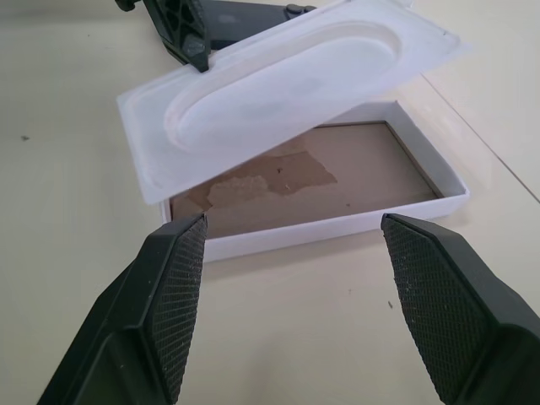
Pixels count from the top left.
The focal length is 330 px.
Input: Where in the image can you see the shallow white box?
Output: (353, 220)
